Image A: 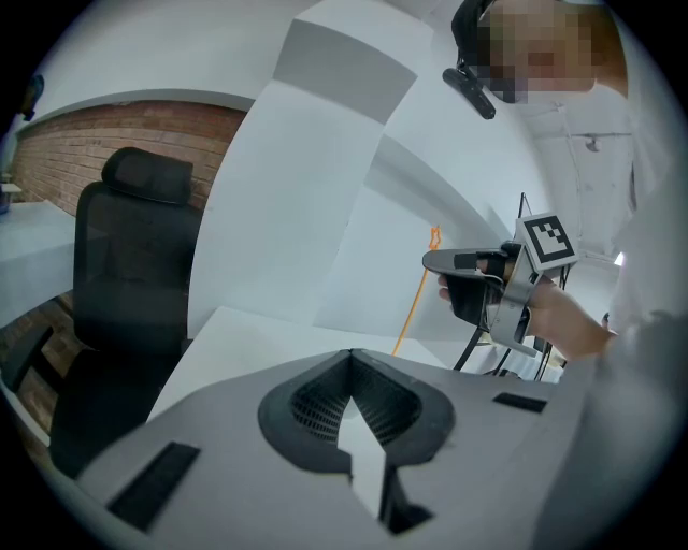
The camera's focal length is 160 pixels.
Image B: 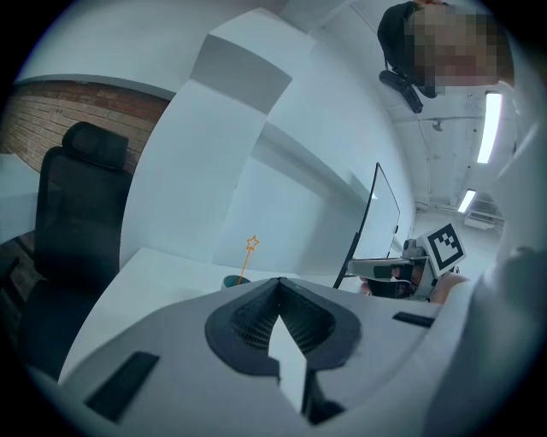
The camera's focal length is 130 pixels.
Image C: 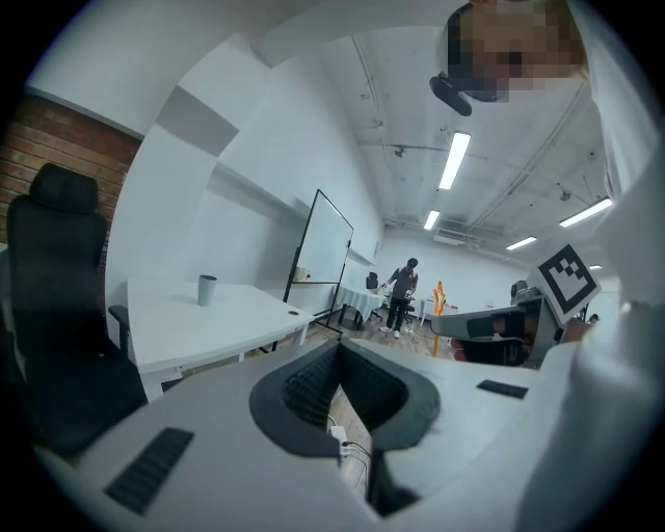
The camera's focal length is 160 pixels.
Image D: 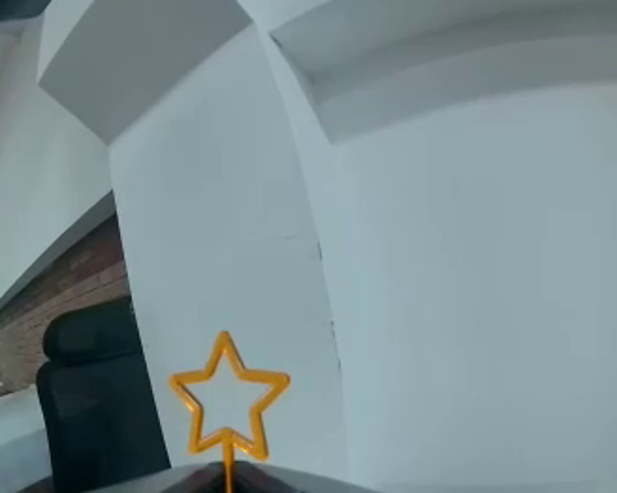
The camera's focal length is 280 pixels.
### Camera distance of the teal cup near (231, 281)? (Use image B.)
11.4 inches.

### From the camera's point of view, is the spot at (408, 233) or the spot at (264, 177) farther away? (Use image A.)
The spot at (408, 233).

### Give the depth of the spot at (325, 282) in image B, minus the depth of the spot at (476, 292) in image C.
-105.1 inches.

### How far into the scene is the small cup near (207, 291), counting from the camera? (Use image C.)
20.9 inches.

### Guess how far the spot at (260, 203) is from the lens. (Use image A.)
15.3 inches.

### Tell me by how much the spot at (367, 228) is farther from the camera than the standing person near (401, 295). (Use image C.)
33.0 inches.

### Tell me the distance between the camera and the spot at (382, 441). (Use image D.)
17.9 inches.

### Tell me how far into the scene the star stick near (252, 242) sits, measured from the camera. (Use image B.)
29.9 inches.

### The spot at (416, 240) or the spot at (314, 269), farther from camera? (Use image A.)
The spot at (416, 240).

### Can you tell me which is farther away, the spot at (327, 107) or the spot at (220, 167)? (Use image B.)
The spot at (327, 107).

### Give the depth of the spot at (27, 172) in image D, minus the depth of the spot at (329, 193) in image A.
17.0 inches.

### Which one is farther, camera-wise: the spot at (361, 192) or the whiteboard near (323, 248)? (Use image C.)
The spot at (361, 192).

